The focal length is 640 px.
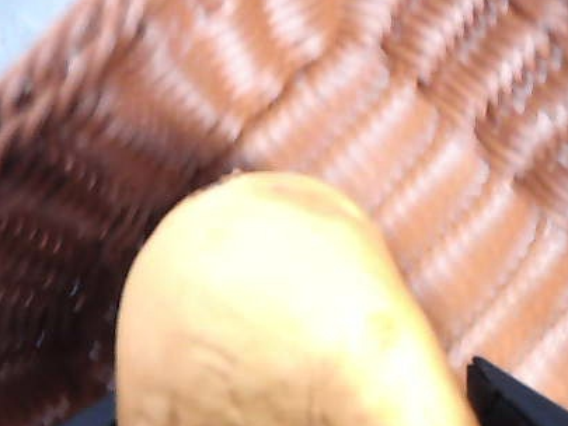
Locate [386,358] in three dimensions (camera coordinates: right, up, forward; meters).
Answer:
(0.013, -0.018, 0.079)

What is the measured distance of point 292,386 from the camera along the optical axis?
0.077 meters

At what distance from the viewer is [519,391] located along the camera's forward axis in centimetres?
10.9

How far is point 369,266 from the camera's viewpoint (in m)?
0.087

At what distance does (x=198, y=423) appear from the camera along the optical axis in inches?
3.15

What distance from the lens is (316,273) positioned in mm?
81

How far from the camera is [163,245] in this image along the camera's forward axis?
0.288ft

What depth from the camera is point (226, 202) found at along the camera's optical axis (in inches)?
3.52

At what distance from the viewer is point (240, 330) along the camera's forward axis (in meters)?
0.078

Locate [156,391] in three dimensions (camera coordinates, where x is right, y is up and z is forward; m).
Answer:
(-0.017, -0.023, 0.082)

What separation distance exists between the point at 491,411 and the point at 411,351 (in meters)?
0.041

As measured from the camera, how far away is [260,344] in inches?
3.04

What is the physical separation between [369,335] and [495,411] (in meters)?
0.045

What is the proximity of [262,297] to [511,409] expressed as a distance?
0.175 ft

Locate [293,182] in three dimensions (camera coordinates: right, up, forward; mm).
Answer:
(2, 5, 98)
